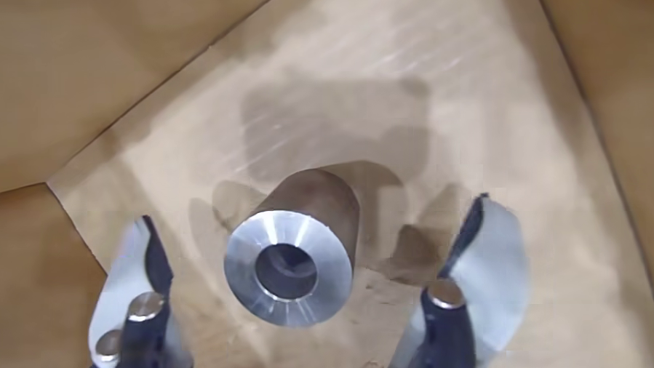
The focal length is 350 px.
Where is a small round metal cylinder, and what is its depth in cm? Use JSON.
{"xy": [289, 261], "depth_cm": 10.8}
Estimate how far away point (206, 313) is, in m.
0.17
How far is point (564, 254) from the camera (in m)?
0.13
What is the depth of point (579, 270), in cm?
12.6
